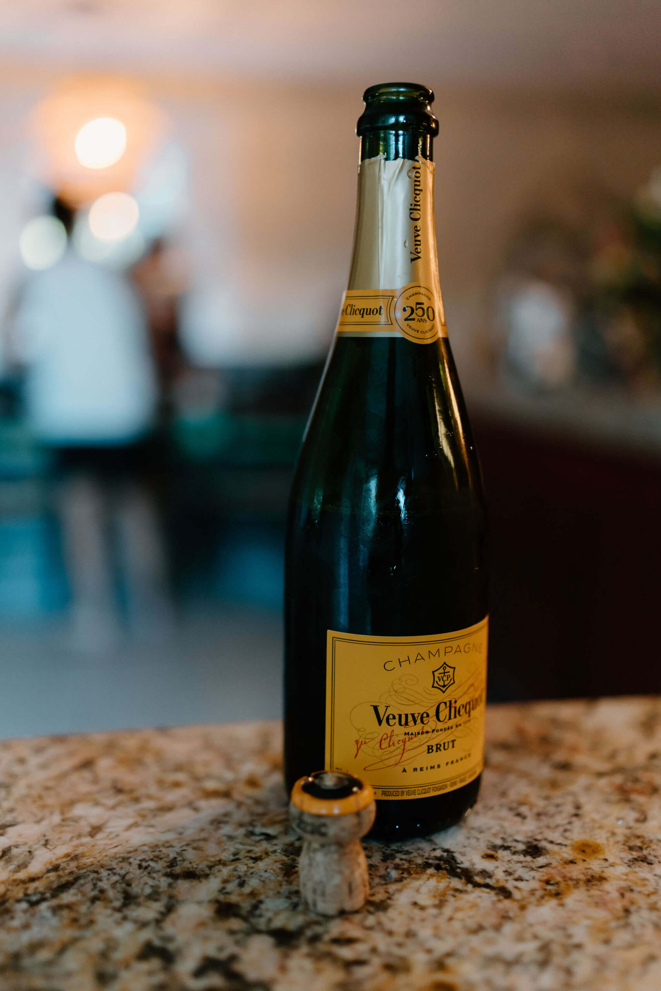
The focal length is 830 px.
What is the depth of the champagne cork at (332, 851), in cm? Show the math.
Endpoints: (331, 770), (331, 915)
Real span ≈ 6.7 cm
Span in the image = 915 − 770 = 145 px
Distance from the camera = focal length × real span ÷ span in the image = 830 × 6.7 ÷ 145 = 38.4 cm
